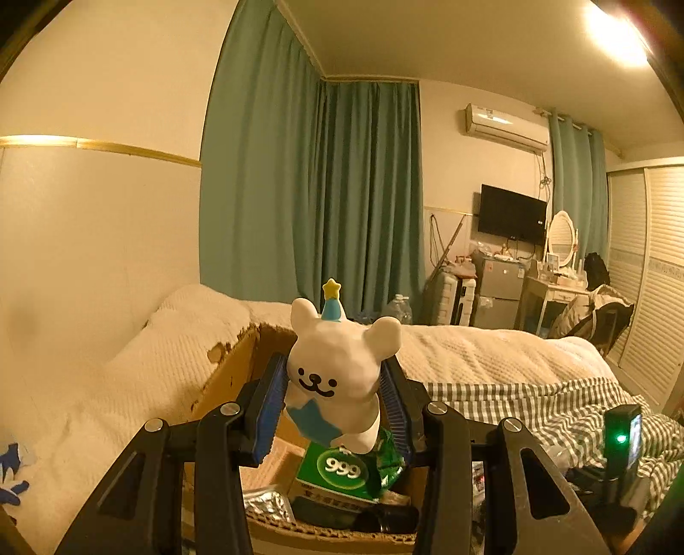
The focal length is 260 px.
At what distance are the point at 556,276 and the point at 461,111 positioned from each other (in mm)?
1763

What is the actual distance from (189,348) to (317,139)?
7.271 feet

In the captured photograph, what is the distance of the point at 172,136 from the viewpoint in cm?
61.4

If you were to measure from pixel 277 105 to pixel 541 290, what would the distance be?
241.5 cm

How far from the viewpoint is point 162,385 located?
0.386 m

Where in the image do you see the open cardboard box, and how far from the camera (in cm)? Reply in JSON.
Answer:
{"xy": [233, 372], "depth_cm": 29.4}

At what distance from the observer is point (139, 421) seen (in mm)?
295

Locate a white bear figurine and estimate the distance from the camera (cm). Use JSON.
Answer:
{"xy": [338, 367], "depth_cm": 10.3}

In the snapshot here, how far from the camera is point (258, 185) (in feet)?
4.190

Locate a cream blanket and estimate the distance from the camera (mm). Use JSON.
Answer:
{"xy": [171, 363], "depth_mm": 451}

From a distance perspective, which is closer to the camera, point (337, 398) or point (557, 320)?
point (337, 398)

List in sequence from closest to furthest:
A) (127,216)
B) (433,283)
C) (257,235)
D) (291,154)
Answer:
(127,216) < (257,235) < (291,154) < (433,283)

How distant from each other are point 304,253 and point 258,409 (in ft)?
6.609

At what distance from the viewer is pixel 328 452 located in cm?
25.8

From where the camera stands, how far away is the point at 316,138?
2.090m

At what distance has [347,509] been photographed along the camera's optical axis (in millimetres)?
204

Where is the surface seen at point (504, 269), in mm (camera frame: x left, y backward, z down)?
(-1363, -1756, -186)

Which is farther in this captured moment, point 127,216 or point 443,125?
point 443,125

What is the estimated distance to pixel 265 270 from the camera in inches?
59.49

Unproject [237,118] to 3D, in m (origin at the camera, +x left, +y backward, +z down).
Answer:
(0.429, -0.943, -0.789)
